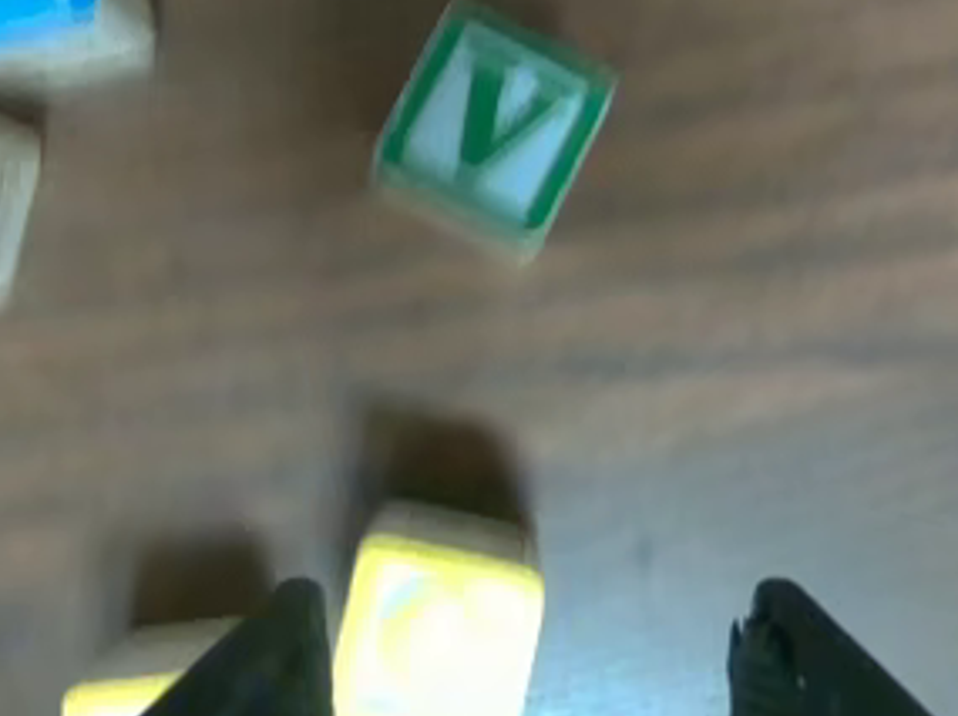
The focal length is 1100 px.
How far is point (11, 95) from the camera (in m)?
0.20
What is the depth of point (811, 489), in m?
0.20
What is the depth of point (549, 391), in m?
0.20
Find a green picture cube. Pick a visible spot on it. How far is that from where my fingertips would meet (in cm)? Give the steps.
Where the fingertips would meet: pixel (514, 643), depth ≈ 9.5 cm
Green picture cube: pixel (505, 99), depth ≈ 17.5 cm
Forward = object depth − fingertip depth = 17.5 − 9.5 = 8.0 cm
Right of the fingertips ≈ -0.2 cm
Down from the fingertips ≈ -5.9 cm
Straight-line distance = √(forward² + right² + down²) = √(8.0² + (-0.2)² + (-5.9)²) = 9.9 cm
